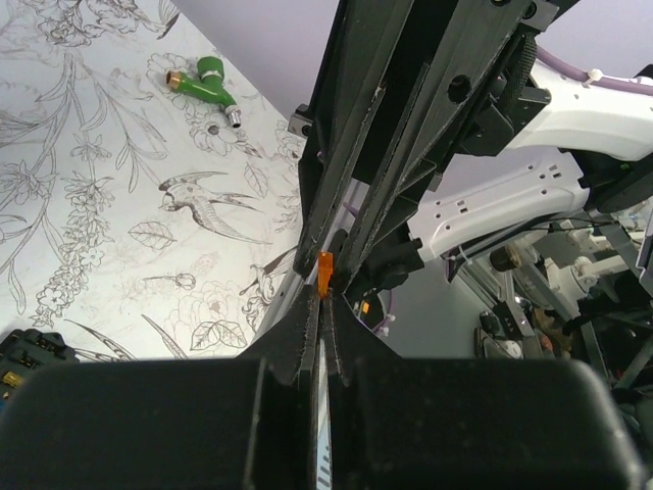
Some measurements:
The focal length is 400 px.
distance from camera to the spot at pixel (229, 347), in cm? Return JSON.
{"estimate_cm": 42.1}
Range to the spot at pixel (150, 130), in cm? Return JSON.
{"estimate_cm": 48.3}
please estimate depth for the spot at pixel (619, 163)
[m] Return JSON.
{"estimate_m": 0.400}
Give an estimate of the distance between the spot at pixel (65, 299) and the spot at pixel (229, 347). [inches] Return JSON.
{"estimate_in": 6.2}
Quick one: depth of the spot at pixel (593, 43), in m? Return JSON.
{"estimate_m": 0.608}
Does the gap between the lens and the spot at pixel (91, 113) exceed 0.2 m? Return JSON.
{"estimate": true}
